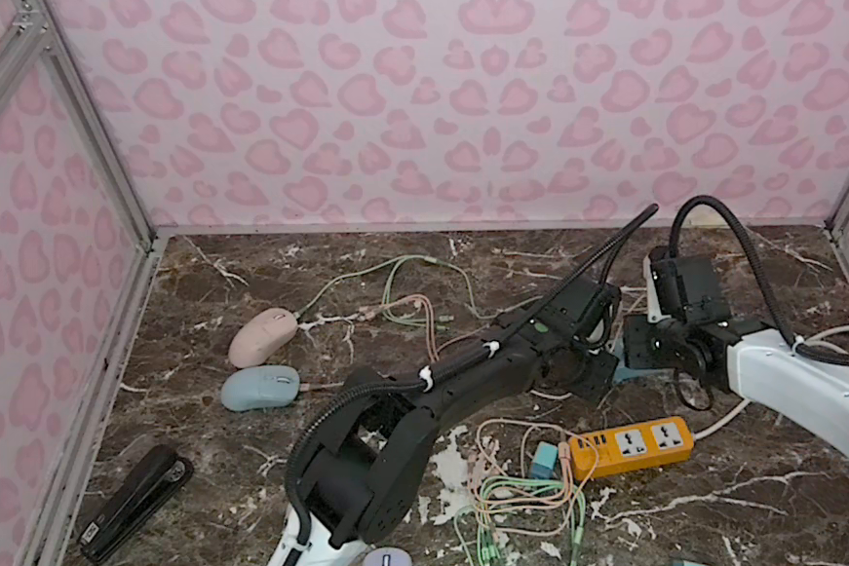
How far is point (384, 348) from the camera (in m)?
1.092
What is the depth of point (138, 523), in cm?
91.1
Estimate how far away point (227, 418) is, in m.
1.012
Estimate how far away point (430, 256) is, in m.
1.196
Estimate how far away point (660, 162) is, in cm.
117.9
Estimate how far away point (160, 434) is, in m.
1.000
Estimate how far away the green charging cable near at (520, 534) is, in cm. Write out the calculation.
Real span ≈ 15.9 cm
Edges: (455, 534), (585, 534)
Apparent span = 585 - 455 = 130 px
Focal length ≈ 730 px
Distance = focal length × real span / apparent span = 730 × 15.9 / 130 = 89.3 cm
